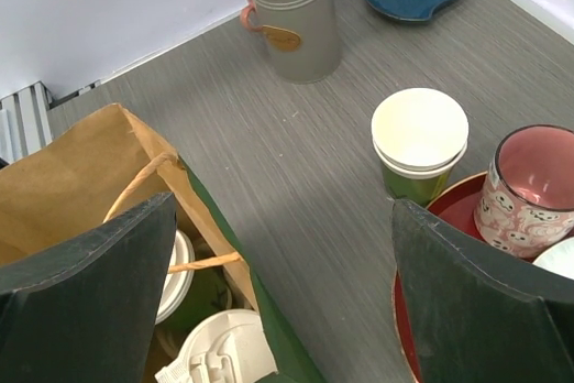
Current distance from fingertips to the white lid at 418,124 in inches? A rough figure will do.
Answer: It's 11 inches.
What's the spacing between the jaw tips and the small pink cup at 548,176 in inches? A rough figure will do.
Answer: About 13 inches from the small pink cup at 548,176.
